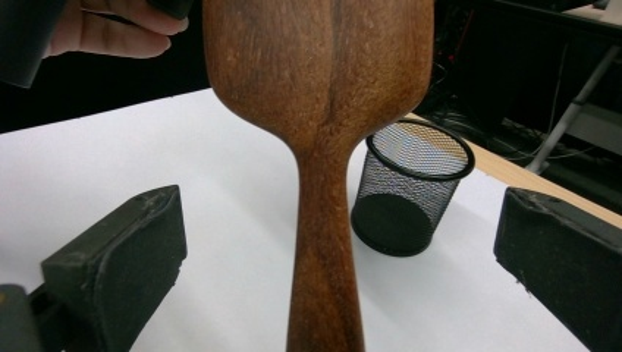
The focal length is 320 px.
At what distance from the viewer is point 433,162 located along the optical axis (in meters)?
0.298

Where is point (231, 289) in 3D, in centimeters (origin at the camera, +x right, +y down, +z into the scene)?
(-6.3, 9.1, 25.3)

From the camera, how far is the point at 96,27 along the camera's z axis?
19.0 cm

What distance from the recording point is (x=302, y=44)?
100mm

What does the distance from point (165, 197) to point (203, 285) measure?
0.659 ft

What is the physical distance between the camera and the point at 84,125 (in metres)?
0.413

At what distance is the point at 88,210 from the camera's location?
303 millimetres

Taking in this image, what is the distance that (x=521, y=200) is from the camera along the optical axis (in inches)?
3.09

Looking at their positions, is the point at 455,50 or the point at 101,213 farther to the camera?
the point at 455,50

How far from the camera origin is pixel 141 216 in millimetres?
69

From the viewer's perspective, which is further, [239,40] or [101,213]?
[101,213]

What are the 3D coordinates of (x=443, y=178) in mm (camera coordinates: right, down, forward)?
(97, 2, 232)

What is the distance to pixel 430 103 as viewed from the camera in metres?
1.925

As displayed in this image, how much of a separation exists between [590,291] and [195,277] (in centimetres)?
25.2

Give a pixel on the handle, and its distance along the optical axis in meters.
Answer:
[323,220], 0.107 meters

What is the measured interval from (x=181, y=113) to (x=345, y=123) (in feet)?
1.356

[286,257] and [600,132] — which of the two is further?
[600,132]

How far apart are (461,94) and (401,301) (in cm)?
192.5

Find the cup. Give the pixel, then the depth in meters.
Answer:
(411,191), 0.245 meters
